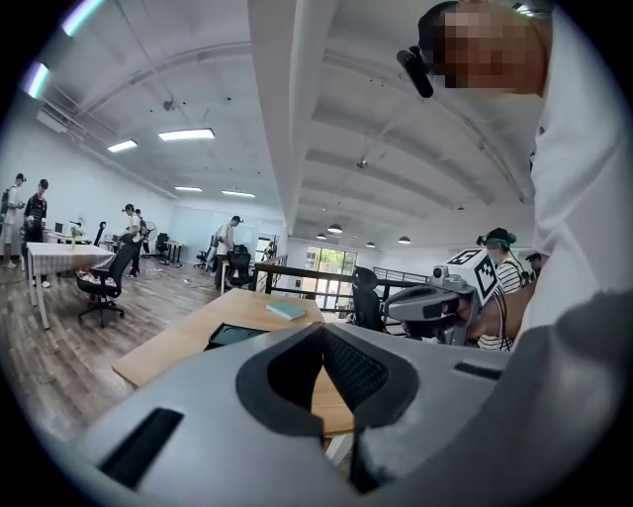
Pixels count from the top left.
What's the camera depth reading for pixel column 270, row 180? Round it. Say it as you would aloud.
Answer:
Sixteen feet.
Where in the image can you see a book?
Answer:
column 286, row 311
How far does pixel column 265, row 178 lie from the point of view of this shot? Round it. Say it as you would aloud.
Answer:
Sixteen feet.
